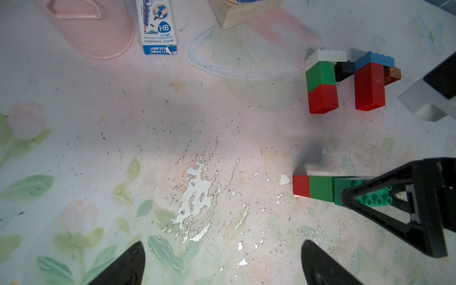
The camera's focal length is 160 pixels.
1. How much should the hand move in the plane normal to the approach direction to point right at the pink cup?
Correction is 14.2 cm left and 12.6 cm up.
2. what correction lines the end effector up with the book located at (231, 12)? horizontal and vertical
I'd say 1.4 cm right and 15.7 cm up.
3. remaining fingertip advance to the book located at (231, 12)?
It's 24.7 cm.
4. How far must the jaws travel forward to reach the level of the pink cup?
Still 15.8 cm.
